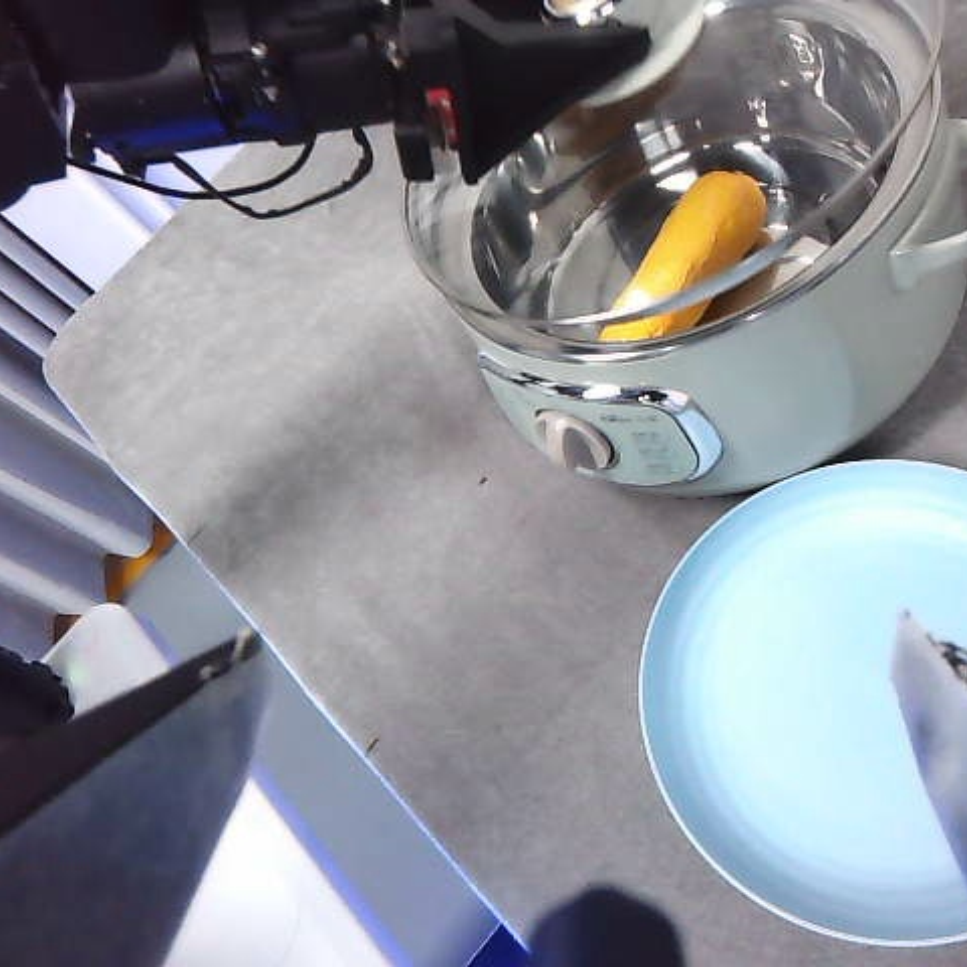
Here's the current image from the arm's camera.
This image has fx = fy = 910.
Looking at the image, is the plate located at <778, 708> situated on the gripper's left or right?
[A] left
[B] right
B

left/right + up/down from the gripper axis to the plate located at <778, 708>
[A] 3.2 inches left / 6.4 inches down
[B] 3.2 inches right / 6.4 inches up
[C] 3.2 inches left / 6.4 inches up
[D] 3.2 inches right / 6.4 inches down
D

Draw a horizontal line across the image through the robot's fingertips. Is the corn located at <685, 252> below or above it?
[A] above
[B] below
A

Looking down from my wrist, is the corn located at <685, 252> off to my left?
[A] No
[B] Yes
A

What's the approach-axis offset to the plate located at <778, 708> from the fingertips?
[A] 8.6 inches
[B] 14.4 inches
A

